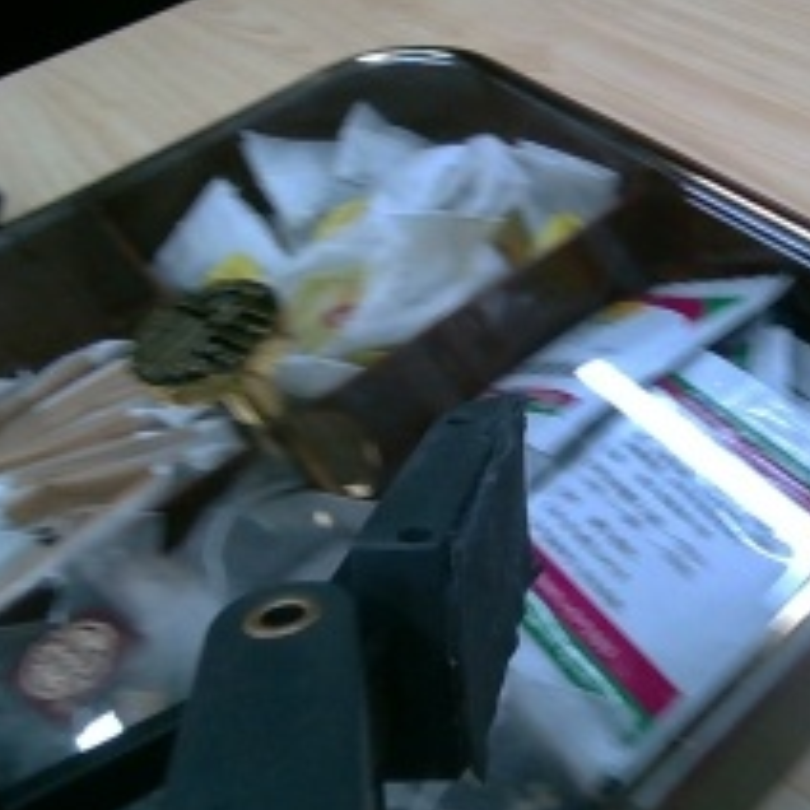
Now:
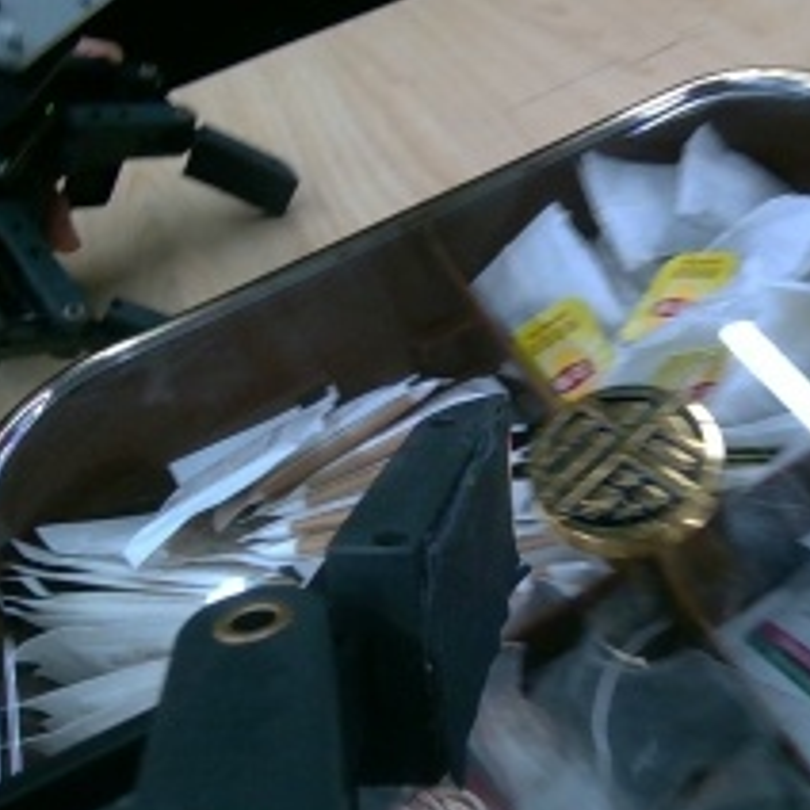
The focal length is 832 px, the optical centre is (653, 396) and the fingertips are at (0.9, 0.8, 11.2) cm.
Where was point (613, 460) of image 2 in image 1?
[202, 335]
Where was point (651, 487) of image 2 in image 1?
[233, 350]
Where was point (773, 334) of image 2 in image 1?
[402, 254]
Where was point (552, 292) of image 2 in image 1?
[221, 252]
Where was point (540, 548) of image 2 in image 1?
[182, 440]
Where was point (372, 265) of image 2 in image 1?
[48, 247]
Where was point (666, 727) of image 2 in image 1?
[283, 549]
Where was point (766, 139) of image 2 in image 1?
[420, 112]
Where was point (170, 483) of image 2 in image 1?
out of view
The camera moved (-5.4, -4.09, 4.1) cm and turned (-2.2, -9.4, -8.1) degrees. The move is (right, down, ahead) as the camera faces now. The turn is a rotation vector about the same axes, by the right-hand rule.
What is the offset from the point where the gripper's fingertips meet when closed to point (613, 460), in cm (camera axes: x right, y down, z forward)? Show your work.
Match in image 1: (202, 335)
Lens distortion: small
Without the rotation = (202, 335) rotated by (2.2, 9.4, 8.1) degrees = (378, 258)
Disparity in x = 378 − 613 = -235 px
Pixels from centre = 378 − 653 = -275 px
Depth = (focal length × move right − pixels from centre × move ahead) / disparity = (832 × (-5.4) − (-275) × 4.1) / (-235) = (-4492.8 − (-1127.5)) / (-235) = -3365.3 / (-235) = 14.3 cm
Right of the camera = (x − centre x) × depth / focal length = (613 − 653) × 14.3 / 832 = -0.7 cm
Down from the camera = (y − centre y) × depth / focal length = (460 − 396) × 14.3 / 832 = 1.1 cm
From the fingertips = (right, down, depth) − fingertips = (-0.7, 1.1, 14.3) − (0.9, 0.8, 11.2) = (-1.6, 0.3, 3.1) cm
Between the fingers? no
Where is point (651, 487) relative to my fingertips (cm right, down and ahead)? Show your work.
Match in image 1: (233, 350)
Lens distortion: small
Without the rotation = (233, 350) rotated by (2.2, 9.4, 8.1) degrees = (403, 276)
Disparity in x = 403 − 651 = -248 px
Pixels from centre = 403 − 653 = -250 px
Depth = (focal length × move right − pixels from centre × move ahead) / disparity = (832 × (-5.4) − (-250) × 4.1) / (-248) = (-4492.8 − (-1025)) / (-248) = -3467.8 / (-248) = 14.0 cm
Right of the camera = (x − centre x) × depth / focal length = (651 − 653) × 14.0 / 832 = 0.0 cm
Down from the camera = (y − centre y) × depth / focal length = (487 − 396) × 14.0 / 832 = 1.5 cm
From the fingertips = (right, down, depth) − fingertips = (0.0, 1.5, 14.0) − (0.9, 0.8, 11.2) = (-0.9, 0.7, 2.8) cm
Between the fingers? no
